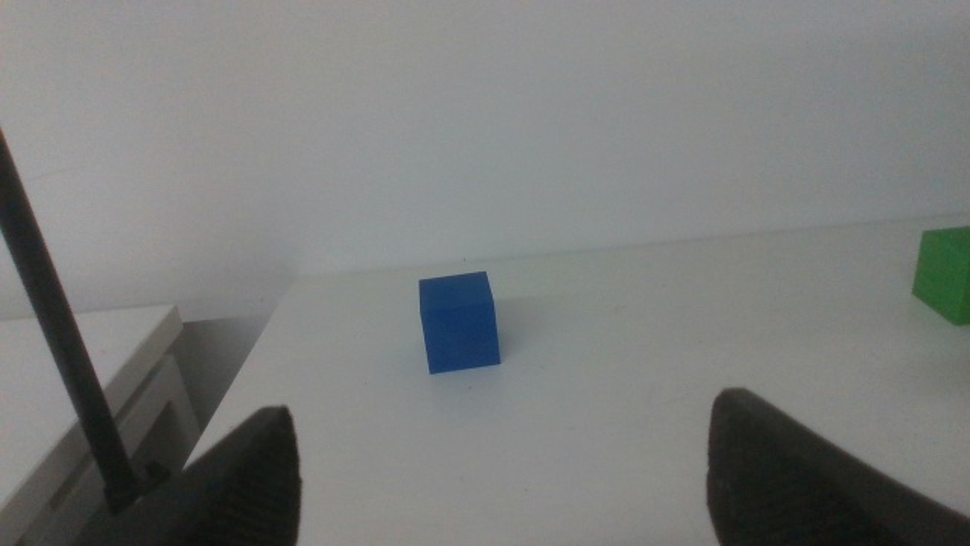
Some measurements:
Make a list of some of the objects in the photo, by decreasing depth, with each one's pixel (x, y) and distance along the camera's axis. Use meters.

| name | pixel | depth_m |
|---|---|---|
| green cube | [941, 282] | 0.487 |
| blue cube | [456, 313] | 0.467 |
| white cabinet | [50, 484] | 0.437 |
| black pole | [20, 229] | 0.387 |

